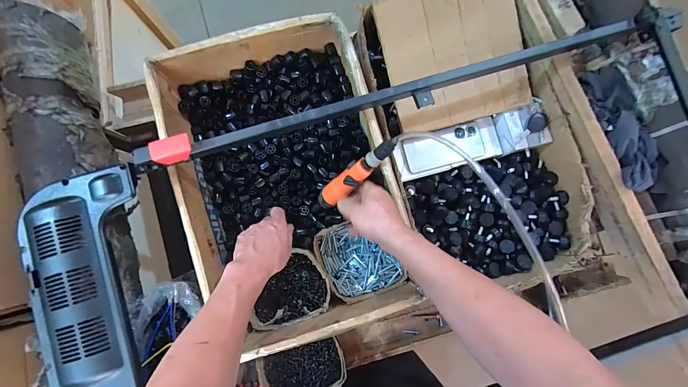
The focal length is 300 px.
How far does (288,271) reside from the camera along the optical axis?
60.9cm

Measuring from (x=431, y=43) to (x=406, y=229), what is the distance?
377 millimetres

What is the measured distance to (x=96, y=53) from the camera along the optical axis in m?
0.69

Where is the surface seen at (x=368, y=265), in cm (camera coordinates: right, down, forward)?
(5.0, 14.4, 60.8)

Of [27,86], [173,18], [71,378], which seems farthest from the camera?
[173,18]

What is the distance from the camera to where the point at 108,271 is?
1.387 ft

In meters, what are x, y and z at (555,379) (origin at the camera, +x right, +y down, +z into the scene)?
(0.205, 0.180, 0.295)

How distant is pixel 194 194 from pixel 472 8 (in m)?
0.62

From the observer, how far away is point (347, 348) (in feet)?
2.27

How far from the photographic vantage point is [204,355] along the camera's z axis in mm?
332

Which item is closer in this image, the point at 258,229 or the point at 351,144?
the point at 258,229

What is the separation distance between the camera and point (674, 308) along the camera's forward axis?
52.0 cm

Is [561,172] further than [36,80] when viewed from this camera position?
Yes

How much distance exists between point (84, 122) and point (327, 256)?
48.0cm

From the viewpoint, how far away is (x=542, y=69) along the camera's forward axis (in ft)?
1.91

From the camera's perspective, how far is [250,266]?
17.82 inches

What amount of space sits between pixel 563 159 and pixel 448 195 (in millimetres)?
233

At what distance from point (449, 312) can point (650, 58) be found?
23.52 inches

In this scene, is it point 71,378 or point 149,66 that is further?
point 149,66

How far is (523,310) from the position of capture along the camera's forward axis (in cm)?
33.1

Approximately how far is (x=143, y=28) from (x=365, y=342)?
1.10m

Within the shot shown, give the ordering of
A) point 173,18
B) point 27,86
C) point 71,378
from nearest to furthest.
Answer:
point 71,378, point 27,86, point 173,18

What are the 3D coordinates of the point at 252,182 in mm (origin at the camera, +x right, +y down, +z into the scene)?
(-190, -23, 634)
